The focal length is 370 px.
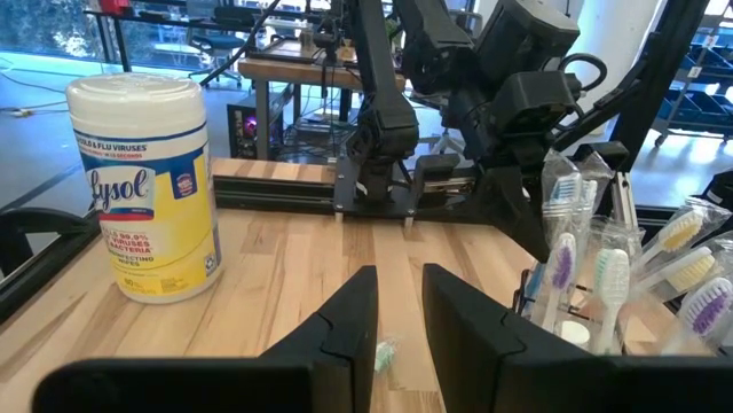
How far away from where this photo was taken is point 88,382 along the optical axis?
3.4cm

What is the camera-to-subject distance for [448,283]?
3.54 inches

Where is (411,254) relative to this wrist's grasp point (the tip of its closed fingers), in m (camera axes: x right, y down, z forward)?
(0.048, 0.041, 0.396)

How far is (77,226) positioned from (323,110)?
9.093ft

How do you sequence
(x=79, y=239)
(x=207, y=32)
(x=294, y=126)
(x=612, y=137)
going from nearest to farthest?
1. (x=79, y=239)
2. (x=612, y=137)
3. (x=294, y=126)
4. (x=207, y=32)

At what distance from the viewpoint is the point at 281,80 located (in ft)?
5.531

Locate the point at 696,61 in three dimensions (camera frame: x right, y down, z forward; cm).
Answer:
(309.7, -140.1, 346.5)

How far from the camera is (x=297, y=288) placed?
426 millimetres

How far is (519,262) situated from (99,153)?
49.5cm

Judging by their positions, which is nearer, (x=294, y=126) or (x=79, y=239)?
(x=79, y=239)

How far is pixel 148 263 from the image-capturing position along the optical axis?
1.161 feet

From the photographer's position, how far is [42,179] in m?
2.216

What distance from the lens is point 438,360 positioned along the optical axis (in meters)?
0.089

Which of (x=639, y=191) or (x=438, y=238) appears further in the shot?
(x=639, y=191)

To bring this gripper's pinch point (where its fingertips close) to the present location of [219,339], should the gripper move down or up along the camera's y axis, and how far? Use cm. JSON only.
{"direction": "down", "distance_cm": 10.4}

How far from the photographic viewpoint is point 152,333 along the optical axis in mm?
351

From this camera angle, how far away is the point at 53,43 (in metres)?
3.718

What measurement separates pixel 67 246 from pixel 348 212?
0.347 m

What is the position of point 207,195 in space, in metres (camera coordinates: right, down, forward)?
(-0.161, -0.014, 0.369)

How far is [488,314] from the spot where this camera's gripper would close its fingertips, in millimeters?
39

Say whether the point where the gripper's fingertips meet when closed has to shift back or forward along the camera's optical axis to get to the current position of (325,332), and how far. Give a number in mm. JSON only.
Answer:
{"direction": "back", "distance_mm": 44}

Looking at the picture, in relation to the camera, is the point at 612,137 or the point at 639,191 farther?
the point at 639,191

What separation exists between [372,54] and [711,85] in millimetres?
4545

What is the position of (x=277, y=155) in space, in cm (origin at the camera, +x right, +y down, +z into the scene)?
(-55.0, -32.8, 223.9)

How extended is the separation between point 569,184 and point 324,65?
162.0cm

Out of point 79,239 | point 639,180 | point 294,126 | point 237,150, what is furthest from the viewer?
point 639,180

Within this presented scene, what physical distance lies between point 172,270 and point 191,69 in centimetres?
413.9
